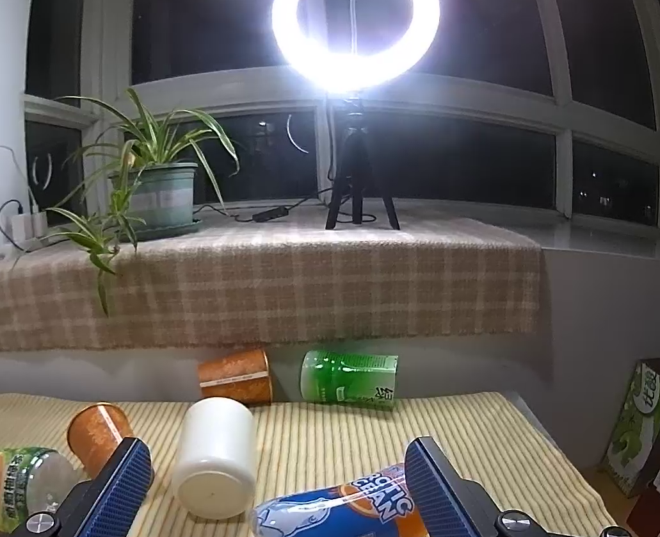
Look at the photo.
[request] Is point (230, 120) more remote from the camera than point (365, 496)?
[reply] Yes
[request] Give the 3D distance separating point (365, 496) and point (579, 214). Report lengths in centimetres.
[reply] About 146.7 centimetres
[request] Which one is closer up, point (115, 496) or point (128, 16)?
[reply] Point (115, 496)
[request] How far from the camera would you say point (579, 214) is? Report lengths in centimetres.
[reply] About 129.4 centimetres
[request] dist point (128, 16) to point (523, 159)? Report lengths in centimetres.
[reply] About 142.8 centimetres
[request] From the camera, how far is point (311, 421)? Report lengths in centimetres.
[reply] About 42.8 centimetres
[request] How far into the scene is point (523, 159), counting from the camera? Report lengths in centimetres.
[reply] About 127.1 centimetres
